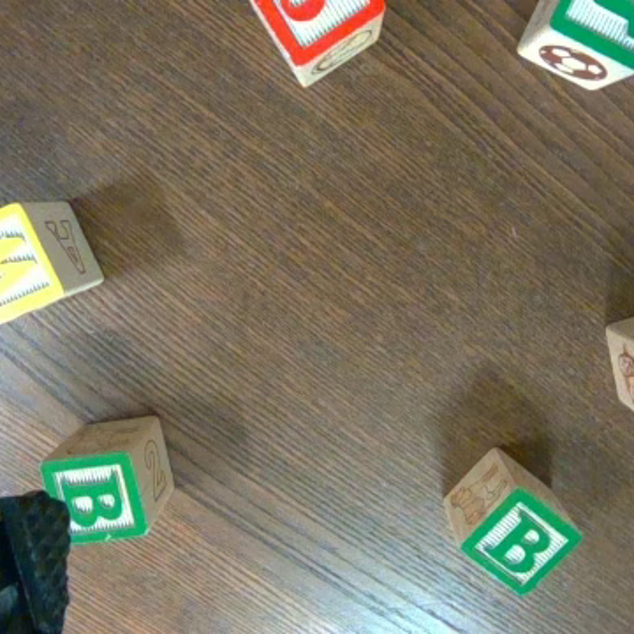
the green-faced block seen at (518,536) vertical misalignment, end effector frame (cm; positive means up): -7.4
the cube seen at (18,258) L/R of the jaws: left
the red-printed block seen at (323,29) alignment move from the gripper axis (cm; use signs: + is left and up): [0.6, 7.5]
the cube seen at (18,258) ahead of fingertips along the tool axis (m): 0.087
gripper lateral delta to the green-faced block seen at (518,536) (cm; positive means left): -5.6
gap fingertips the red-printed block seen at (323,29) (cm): 12.7
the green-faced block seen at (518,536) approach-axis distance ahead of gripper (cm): 6.5
